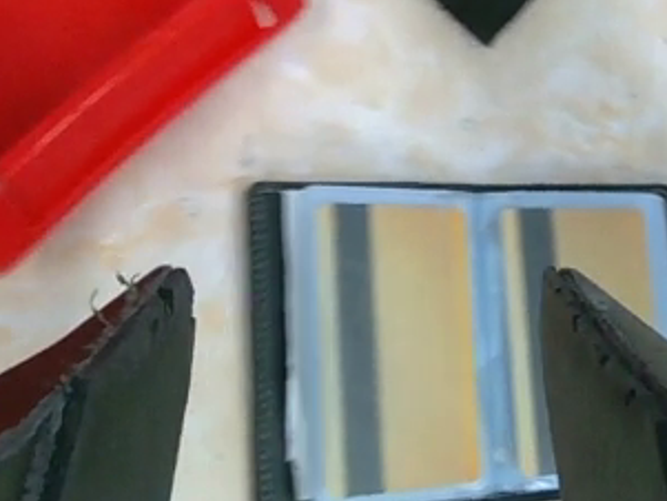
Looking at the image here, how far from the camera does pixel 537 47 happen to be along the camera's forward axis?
0.341m

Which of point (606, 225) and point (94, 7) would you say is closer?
point (94, 7)

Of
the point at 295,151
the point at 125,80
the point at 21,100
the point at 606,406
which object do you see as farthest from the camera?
the point at 295,151

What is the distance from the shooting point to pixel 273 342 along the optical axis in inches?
11.38

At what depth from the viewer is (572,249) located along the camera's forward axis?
321 mm

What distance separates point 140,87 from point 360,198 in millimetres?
78

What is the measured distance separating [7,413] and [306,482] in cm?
20.1

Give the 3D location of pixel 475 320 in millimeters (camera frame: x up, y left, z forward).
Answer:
(-22, -45, 306)

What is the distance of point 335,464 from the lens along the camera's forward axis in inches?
11.26

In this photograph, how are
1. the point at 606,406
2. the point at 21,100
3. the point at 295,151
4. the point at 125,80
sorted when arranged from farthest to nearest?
the point at 295,151 → the point at 21,100 → the point at 125,80 → the point at 606,406

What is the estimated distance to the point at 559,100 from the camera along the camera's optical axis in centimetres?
34.0

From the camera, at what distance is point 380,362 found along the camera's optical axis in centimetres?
29.4

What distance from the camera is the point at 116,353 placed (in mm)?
107

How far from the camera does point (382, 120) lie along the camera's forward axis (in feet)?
1.051

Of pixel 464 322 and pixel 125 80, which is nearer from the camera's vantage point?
pixel 125 80

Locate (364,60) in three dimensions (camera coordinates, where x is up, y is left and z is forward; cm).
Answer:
(6.5, -1.1, 32.2)

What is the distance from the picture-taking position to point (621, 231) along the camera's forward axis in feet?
1.076

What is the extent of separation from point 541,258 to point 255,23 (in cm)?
12.2

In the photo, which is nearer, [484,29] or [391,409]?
[391,409]

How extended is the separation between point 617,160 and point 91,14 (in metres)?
0.189

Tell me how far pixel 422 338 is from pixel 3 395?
0.698 feet

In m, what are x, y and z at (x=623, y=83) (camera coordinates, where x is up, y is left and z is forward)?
(0.062, -0.108, 0.349)

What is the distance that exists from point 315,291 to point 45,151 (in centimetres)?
9.0
